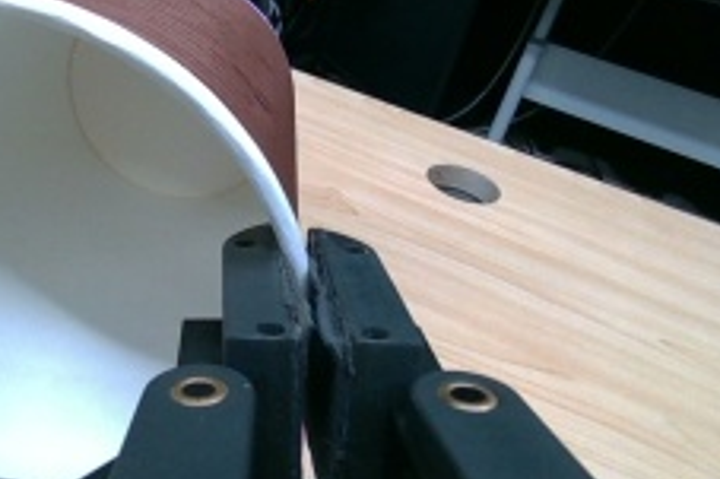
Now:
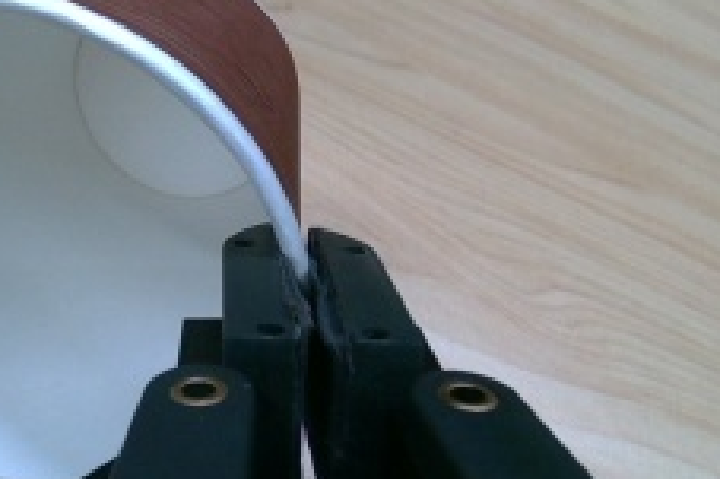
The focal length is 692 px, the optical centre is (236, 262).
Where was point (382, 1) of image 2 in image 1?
[318, 225]
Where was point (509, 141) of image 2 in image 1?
[447, 337]
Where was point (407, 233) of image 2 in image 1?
hidden
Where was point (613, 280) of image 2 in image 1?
hidden
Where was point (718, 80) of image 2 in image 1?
[608, 290]
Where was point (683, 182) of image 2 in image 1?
[603, 371]
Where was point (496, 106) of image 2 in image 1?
[430, 309]
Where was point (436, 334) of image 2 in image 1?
out of view
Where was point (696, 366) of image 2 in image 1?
out of view
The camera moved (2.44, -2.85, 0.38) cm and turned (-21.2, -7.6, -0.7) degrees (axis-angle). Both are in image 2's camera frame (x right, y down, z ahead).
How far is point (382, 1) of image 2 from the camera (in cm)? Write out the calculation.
In image 1: (318, 225)
Lens distortion: small
Corrected for the turn = (318, 225) rotated by (21.2, 7.6, 0.7) degrees = (429, -53)
Shift in y = -53 - 1 = -54 px
Pixels from centre = -53 - 262 = -315 px
Depth = (focal length * move down - pixels from centre * move ahead) / shift = (692 * (-2.85) - (-315) * 0.38) / (-54) = (-1972.2 - (-119.7)) / (-54) = -1852.5 / (-54) = 34.3 cm
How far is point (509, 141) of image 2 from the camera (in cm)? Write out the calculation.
In image 1: (447, 337)
Lens distortion: small
Corrected for the turn = (447, 337) rotated by (21.2, 7.6, 0.7) degrees = (562, 77)
Shift in y = 77 - 141 = -64 px
Pixels from centre = 77 - 262 = -185 px
Depth = (focal length * move down - pixels from centre * move ahead) / shift = (692 * (-2.85) - (-185) * 0.38) / (-64) = (-1972.2 - (-70.3)) / (-64) = -1901.9 / (-64) = 29.7 cm
